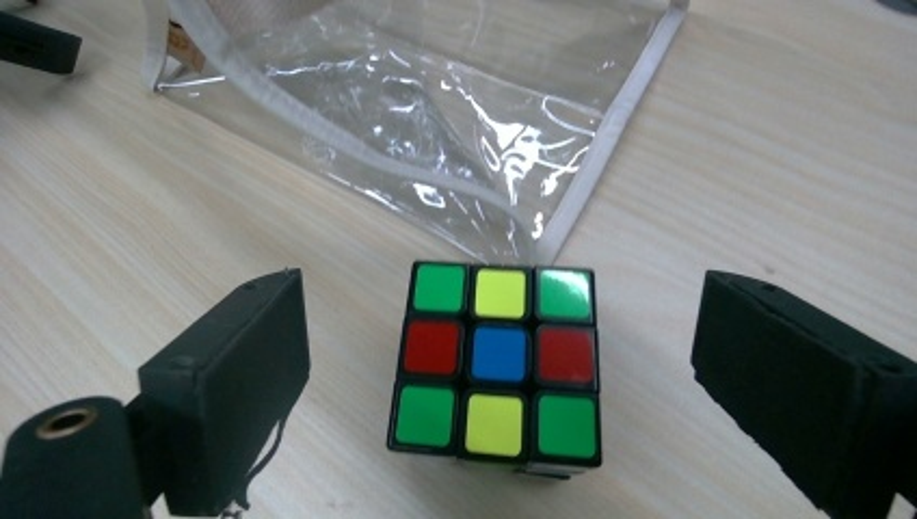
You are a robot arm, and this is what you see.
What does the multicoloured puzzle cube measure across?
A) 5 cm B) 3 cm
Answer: A
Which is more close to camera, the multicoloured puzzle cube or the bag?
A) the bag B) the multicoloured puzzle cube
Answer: B
